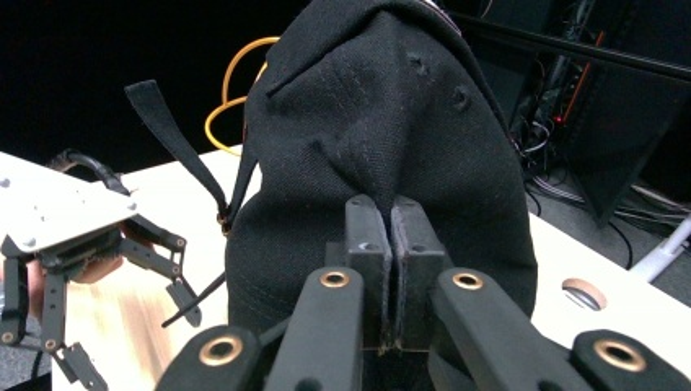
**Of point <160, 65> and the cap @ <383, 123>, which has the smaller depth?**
Should be the cap @ <383, 123>.

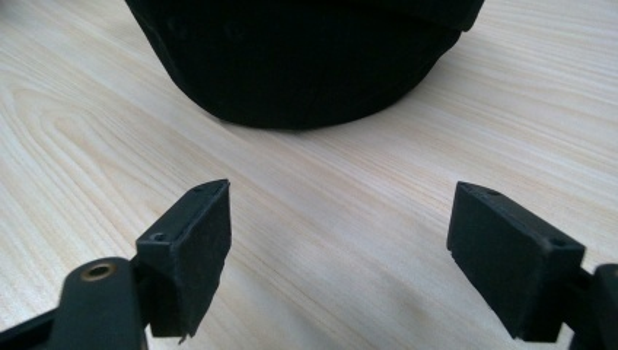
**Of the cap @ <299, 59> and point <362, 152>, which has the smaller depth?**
Should be the cap @ <299, 59>.

